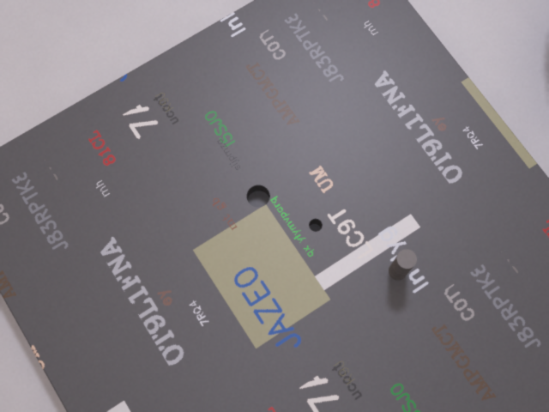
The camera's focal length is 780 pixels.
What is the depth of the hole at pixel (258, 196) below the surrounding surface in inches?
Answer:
0.3 inches
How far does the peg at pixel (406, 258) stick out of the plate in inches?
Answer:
0.7 inches
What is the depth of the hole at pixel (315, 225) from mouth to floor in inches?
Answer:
0.3 inches
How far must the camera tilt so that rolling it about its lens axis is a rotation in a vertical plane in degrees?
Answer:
74 deg
